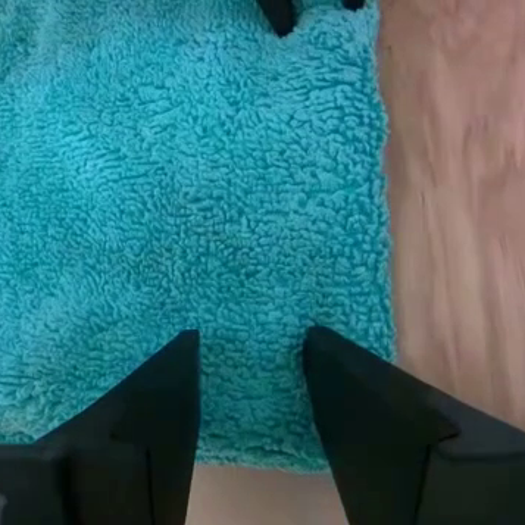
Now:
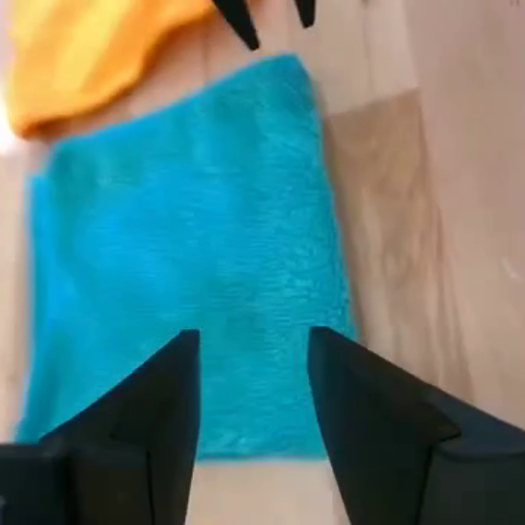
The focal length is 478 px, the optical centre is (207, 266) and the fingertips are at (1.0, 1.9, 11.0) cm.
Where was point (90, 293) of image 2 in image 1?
out of view
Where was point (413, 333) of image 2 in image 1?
[515, 265]
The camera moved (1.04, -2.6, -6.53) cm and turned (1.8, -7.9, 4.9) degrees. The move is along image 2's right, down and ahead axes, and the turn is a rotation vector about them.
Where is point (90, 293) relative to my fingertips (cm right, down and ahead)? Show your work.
In image 1: out of view, so can't triangulate
Estimated depth ≈ 21.5 cm
Right of the camera = (x − centre x) × depth / focal length = (90 − 207) × 21.5 / 478 = -5.3 cm
Down from the camera = (y − centre y) × depth / focal length = (293 − 266) × 21.5 / 478 = 1.2 cm
From the fingertips = (right, down, depth) − fingertips = (-5.3, 1.2, 21.5) − (1.0, 1.9, 11.0) = (-6.3, -0.7, 10.5) cm
Between the fingers? no
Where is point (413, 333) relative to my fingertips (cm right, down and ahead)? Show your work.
In image 1: (515, 265)
Lens distortion: small
With the camera's turn undone = (515, 265) rotated by (-1.8, 7.9, -4.9) degrees = (617, 249)
Disparity in x = 617 − 413 = 204 px
Pixels from centre = 617 − 207 = 410 px
Depth = (focal length × move right − pixels from centre × move ahead) / disparity = (478 × 1.04 − 410 × (-6.53)) / 204 = (497.12 − (-2677.3)) / 204 = 3174.42 / 204 = 15.6 cm
Right of the camera = (x − centre x) × depth / focal length = (413 − 207) × 15.6 / 478 = 6.7 cm
Down from the camera = (y − centre y) × depth / focal length = (333 − 266) × 15.6 / 478 = 2.2 cm
From the fingertips = (right, down, depth) − fingertips = (6.7, 2.2, 15.6) − (1.0, 1.9, 11.0) = (5.7, 0.3, 4.6) cm
Between the fingers? no
